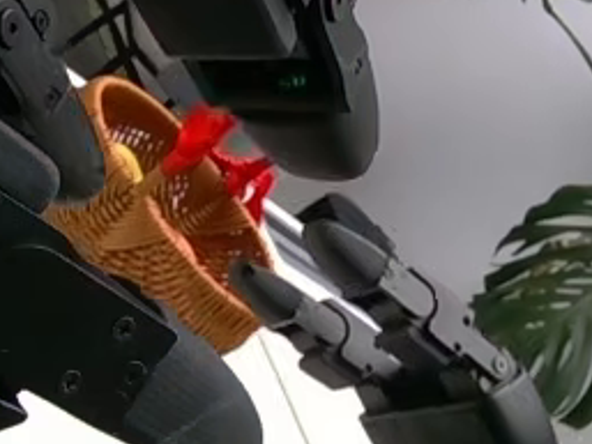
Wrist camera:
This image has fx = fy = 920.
How much further from the lens than point <307, 431> is point <312, 281>?
Answer:
28cm
Camera-to-point <445, 203> range?
Answer:
308cm
Is distance camera to point <344, 442> smaller than 200cm?
Answer:
yes
What's the depth to point <583, 334>?
Answer:
160cm
Between point <385, 63> and point <570, 198>, which is nearer the lens?
Answer:
point <570, 198>
